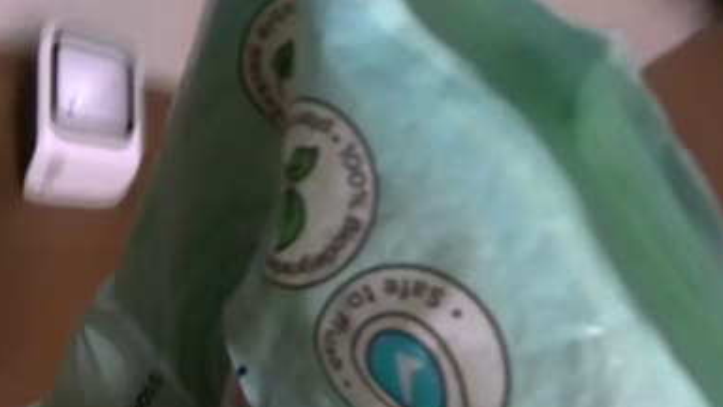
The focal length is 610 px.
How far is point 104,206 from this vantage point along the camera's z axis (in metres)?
0.522

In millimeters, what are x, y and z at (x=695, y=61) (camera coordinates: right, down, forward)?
(397, -169, 815)

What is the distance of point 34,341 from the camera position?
0.421 meters

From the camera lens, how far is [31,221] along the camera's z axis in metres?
0.467

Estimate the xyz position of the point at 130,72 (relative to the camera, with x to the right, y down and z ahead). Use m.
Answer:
(-0.199, -0.113, 0.513)

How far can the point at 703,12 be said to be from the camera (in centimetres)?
85.8

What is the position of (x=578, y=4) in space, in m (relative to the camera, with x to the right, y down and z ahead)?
(0.247, -0.228, 0.770)

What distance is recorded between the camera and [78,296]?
0.464m

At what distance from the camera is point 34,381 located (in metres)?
0.407

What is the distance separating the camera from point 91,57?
1.597 ft

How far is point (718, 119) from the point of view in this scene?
771 mm

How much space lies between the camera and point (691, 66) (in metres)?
0.816
